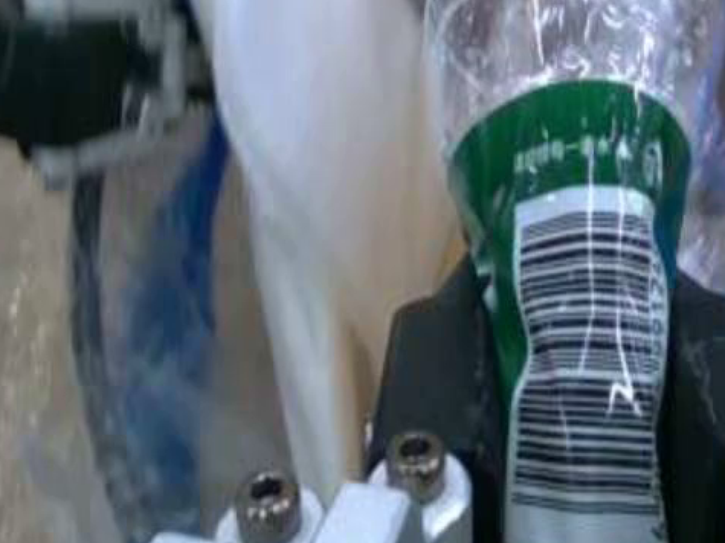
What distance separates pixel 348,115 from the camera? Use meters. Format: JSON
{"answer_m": 0.211}
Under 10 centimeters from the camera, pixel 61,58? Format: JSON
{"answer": false}
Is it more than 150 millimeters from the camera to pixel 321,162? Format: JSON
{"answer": true}
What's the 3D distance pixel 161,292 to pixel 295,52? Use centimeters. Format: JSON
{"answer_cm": 9.0}
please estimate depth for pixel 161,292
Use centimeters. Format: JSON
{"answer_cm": 25.7}
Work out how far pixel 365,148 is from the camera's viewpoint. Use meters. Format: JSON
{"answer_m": 0.216}
